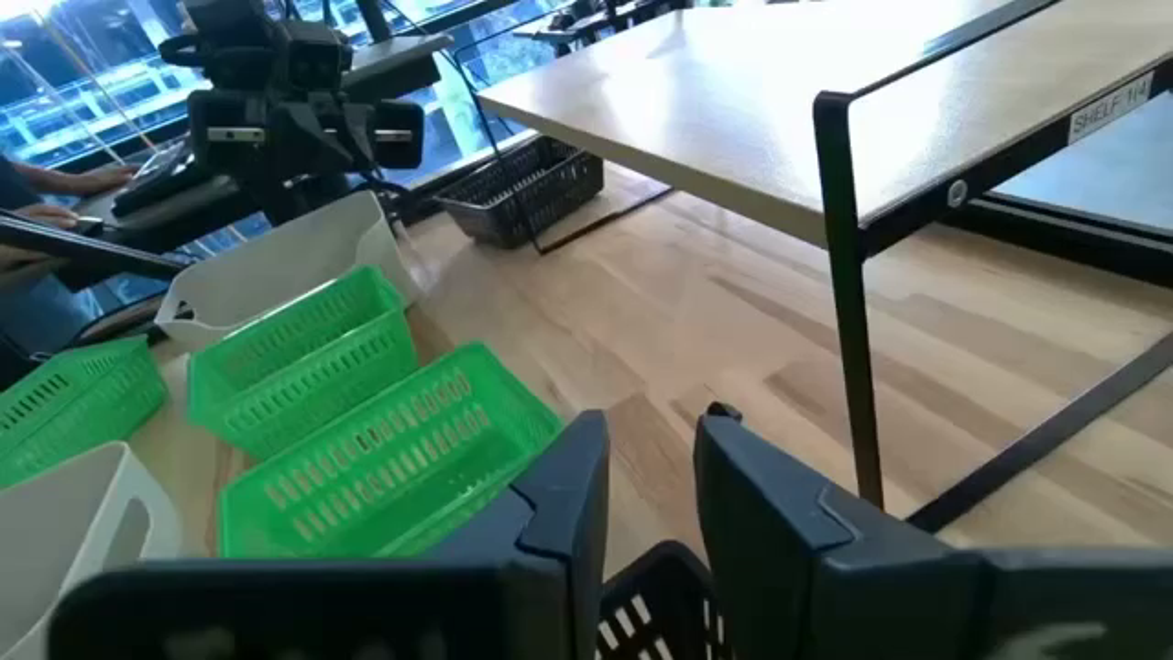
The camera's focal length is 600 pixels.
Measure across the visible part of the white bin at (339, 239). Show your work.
Physical span ≈ 18.7 cm
Edge pixels: (174, 340), (395, 242)
Apparent span = sqrt((395 - 174)^2 + (340 - 242)^2) = 242 px
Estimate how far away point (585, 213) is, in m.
0.601
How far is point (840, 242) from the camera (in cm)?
15.9
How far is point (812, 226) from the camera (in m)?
0.168
